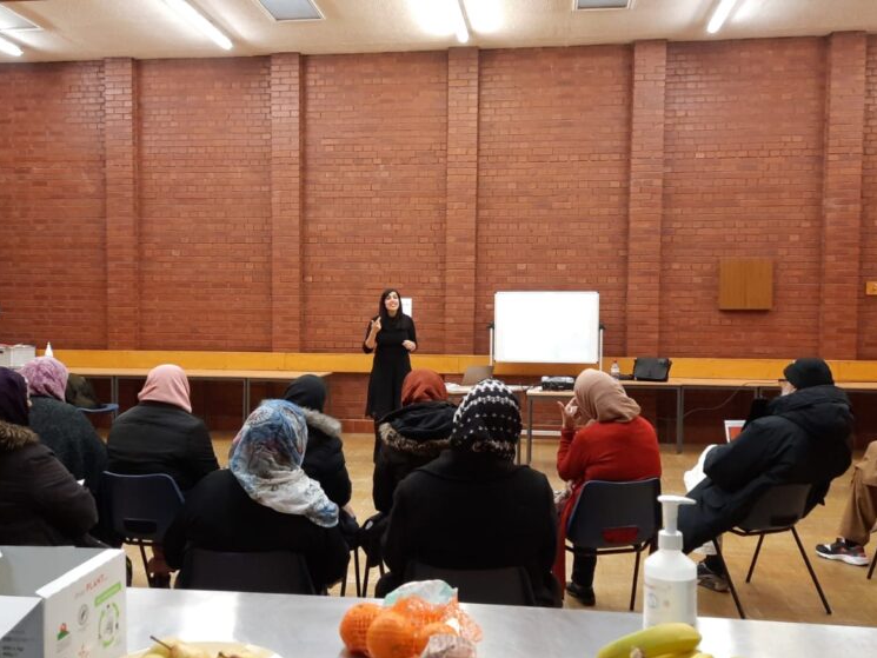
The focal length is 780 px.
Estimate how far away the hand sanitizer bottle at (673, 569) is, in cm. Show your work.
Edges: (669, 495), (669, 623)
Physical span: about 20.5 cm
Apparent span = 623 - 495 = 128 px
Depth = focal length * physical span / apparent span = 780 * 20.5 / 128 = 124.9 cm
